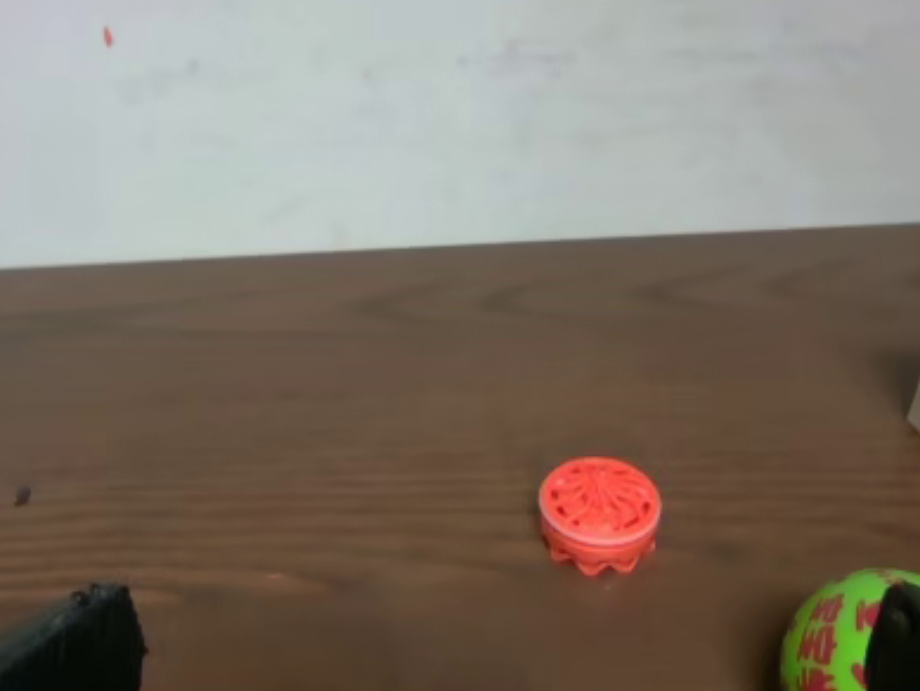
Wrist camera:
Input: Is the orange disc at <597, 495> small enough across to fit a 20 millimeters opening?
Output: No
